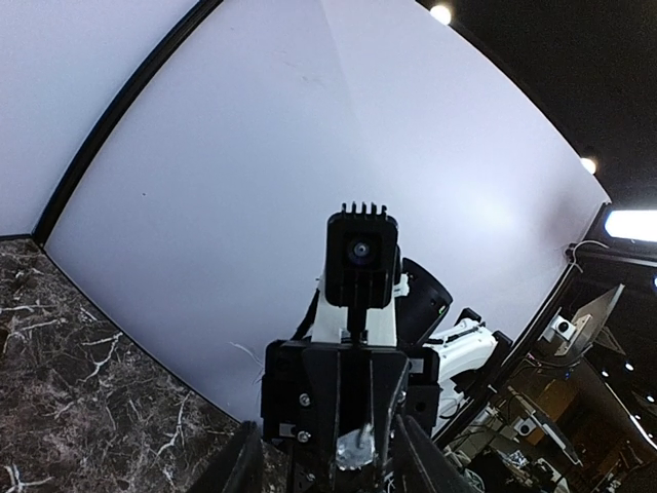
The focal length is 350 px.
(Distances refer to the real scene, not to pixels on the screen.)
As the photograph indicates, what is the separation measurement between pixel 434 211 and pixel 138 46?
0.69 m

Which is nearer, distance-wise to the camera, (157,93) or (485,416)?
(157,93)

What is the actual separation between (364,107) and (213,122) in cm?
30.4

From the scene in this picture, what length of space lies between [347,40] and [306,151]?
0.26m

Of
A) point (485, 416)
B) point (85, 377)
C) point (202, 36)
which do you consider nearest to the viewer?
point (85, 377)

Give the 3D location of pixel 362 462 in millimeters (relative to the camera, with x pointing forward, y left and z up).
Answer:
(108, -15, -75)

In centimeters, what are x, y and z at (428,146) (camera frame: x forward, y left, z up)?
(66.6, -21.8, 20.4)

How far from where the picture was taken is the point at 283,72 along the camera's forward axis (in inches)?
25.62

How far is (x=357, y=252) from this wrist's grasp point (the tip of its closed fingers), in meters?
0.10

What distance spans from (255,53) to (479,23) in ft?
5.80

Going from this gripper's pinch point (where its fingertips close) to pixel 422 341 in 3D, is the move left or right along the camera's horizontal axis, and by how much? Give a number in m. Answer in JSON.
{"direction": "right", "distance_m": 0.083}

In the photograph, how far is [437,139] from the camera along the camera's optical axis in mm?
665

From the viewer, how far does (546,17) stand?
4.267 ft

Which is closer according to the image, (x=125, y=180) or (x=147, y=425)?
(x=147, y=425)

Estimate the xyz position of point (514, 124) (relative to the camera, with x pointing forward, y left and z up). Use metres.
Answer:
(0.665, -0.431, 0.272)

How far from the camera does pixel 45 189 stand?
1.921 ft

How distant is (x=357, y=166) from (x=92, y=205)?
0.57 metres

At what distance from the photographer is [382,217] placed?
0.566 feet

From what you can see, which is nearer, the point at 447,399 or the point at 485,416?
the point at 447,399

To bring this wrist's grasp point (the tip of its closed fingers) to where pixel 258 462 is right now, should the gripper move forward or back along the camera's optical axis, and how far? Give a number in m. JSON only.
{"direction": "back", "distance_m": 0.023}

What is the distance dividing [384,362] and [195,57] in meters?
0.73

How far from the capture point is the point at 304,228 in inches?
26.47

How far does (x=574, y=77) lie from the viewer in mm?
1430

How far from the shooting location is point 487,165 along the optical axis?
2.198 feet

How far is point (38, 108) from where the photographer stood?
0.43 meters

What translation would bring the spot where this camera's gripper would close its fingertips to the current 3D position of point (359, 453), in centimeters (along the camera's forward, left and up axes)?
(1.7, -1.2, -1.9)

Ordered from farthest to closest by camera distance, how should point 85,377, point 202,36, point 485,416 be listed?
1. point 485,416
2. point 202,36
3. point 85,377
